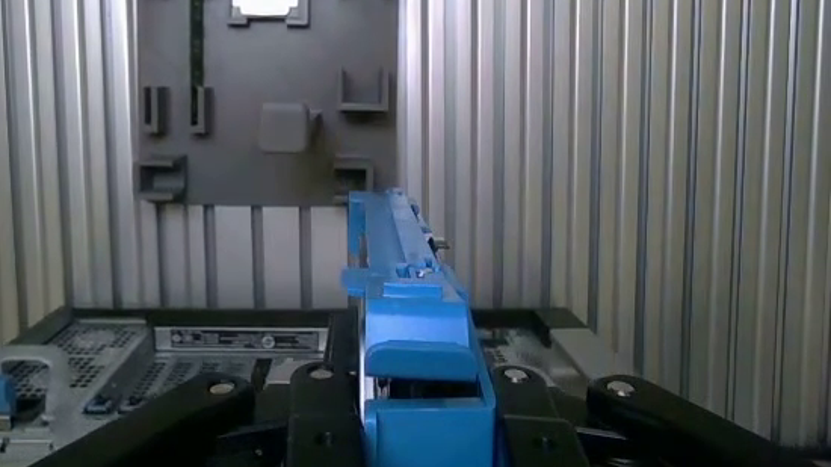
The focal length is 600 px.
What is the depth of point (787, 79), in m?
0.486
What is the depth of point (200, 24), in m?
0.470
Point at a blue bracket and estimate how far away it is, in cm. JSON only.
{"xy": [429, 445], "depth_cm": 9.9}
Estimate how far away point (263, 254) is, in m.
0.490
